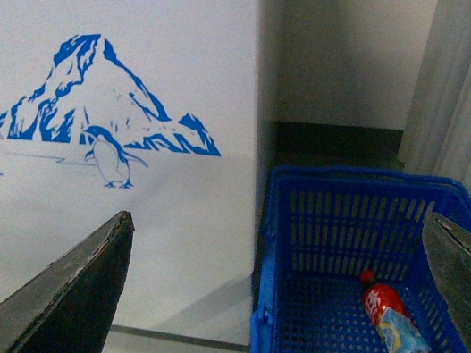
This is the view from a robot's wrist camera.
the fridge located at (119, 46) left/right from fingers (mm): left by 117
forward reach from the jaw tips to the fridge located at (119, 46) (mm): 229
